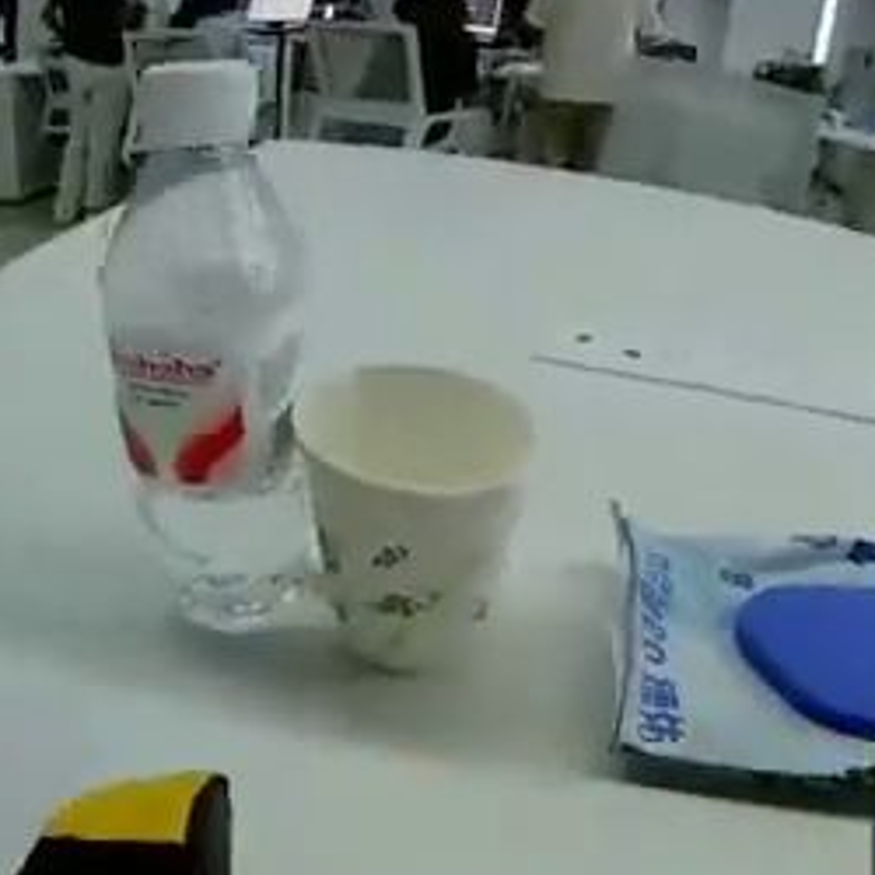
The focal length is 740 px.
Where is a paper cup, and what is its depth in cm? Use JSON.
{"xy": [414, 512], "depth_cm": 18.7}
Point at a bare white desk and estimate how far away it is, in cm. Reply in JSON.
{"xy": [565, 323], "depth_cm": 49.4}
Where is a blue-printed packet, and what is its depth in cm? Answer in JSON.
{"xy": [862, 659], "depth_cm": 24.1}
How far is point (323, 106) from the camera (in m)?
2.438
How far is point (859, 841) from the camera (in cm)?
19.4
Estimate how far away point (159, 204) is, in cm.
16.2
